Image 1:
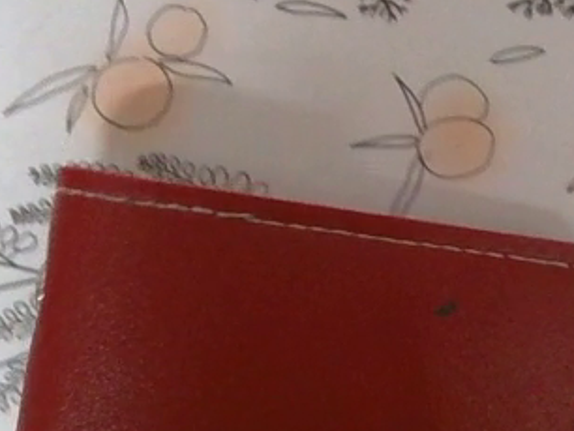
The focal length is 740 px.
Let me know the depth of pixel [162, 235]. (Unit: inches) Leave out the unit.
3.9
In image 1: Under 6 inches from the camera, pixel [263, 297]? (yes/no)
yes
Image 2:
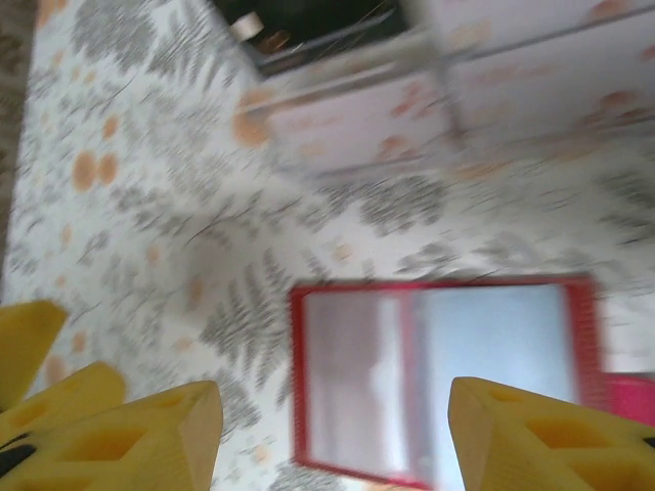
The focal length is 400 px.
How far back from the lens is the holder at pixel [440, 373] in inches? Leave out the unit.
7.9
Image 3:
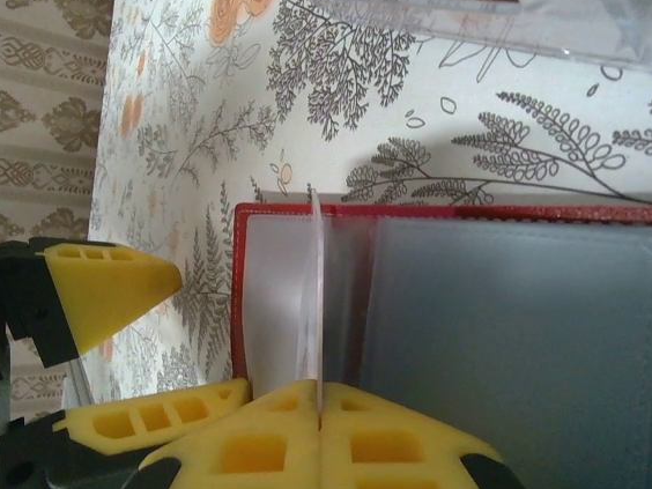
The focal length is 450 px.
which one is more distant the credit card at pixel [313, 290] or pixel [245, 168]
pixel [245, 168]
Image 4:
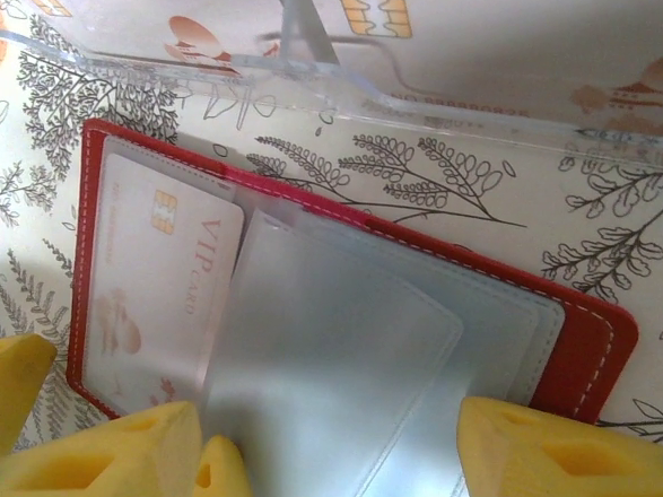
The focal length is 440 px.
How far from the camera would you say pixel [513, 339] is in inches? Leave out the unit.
3.6
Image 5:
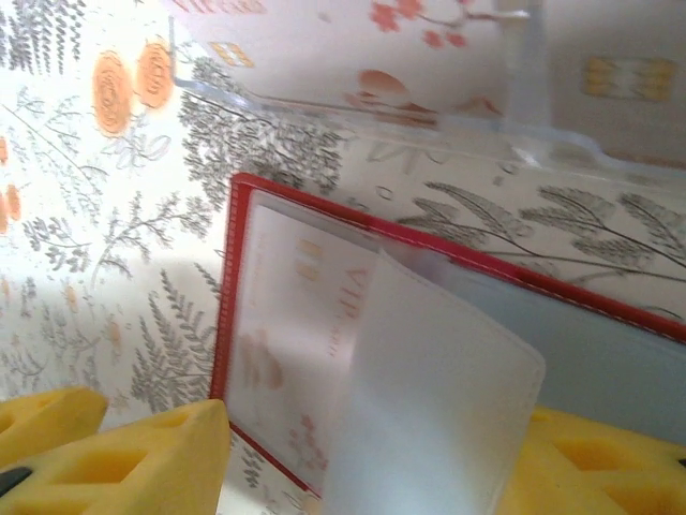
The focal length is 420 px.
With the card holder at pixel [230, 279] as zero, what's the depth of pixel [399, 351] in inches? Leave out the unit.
-2.6
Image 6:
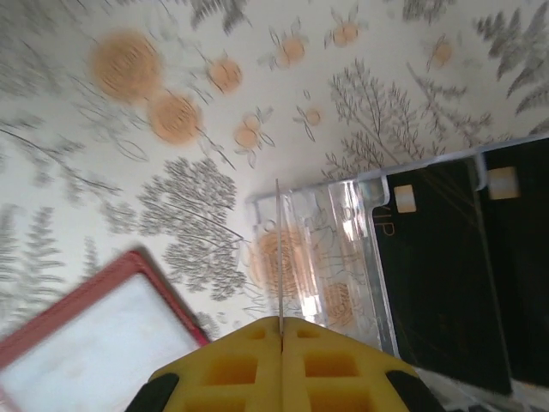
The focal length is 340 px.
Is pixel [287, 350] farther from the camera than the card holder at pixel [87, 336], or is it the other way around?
card holder at pixel [87, 336]
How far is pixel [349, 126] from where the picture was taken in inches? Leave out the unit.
8.1
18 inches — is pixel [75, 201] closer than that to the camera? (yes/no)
yes
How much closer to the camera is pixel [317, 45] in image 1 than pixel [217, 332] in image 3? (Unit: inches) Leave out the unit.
3.8
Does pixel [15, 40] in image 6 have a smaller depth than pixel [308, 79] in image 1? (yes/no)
no
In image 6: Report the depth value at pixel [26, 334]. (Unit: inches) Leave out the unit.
7.4
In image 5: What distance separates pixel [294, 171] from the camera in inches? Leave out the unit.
5.5
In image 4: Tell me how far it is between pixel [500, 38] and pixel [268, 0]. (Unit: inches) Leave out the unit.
1.6
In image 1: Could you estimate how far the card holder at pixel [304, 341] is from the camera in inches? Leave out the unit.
3.9
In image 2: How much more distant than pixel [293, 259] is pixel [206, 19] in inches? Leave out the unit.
2.1
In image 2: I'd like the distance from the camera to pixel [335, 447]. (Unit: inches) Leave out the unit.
9.0
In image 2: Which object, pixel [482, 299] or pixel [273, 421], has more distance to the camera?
pixel [273, 421]
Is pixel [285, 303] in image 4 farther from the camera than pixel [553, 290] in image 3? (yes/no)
yes
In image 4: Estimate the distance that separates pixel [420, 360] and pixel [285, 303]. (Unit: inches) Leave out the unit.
1.4
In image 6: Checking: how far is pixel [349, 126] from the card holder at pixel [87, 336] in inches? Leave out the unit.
7.7
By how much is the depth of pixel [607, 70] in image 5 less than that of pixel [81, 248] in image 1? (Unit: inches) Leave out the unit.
1.5
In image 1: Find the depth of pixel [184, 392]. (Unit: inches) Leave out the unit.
3.9
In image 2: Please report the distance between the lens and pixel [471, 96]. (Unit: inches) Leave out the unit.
6.5
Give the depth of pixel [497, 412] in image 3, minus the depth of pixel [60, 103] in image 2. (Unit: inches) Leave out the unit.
-12.8
